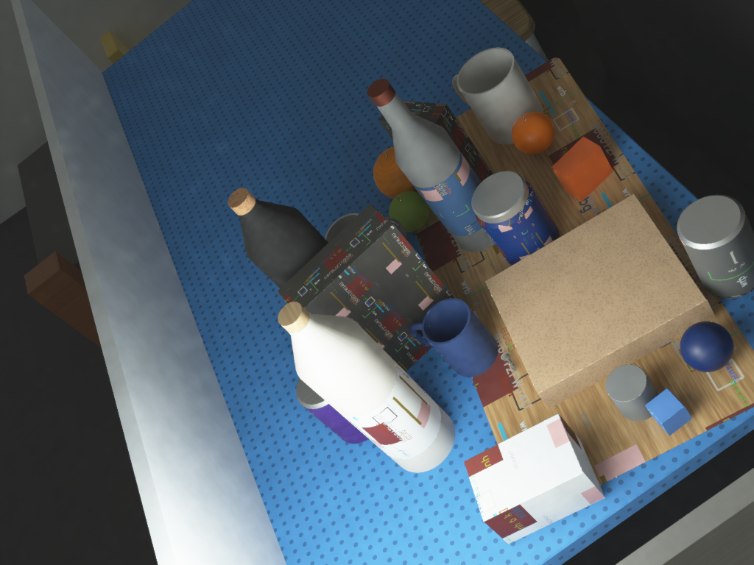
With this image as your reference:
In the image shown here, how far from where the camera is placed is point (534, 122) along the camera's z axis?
1428 millimetres

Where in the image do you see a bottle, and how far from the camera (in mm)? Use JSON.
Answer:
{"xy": [368, 388], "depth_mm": 1127}

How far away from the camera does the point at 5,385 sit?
345.4cm

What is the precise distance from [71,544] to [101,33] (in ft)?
5.981

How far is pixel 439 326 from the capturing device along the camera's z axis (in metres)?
1.308

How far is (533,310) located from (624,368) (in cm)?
16.1

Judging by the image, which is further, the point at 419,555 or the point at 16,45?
the point at 16,45

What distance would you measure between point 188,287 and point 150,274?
0.113 m

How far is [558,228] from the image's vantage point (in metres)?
1.371

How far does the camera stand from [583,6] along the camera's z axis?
259.8cm

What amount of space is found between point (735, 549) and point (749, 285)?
48.0cm

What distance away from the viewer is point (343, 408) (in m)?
1.147

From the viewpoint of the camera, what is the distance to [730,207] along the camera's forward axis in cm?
111.6

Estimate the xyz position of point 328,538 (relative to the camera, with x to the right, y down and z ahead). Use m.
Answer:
(-0.061, 0.322, 1.280)

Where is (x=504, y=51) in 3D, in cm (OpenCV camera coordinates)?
(18.2, -33.1, 146.2)

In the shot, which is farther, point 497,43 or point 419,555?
point 497,43

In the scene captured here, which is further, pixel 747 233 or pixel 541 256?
pixel 541 256

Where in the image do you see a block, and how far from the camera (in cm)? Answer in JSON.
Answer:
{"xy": [668, 411], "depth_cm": 110.7}

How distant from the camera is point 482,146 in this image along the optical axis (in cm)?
153.4
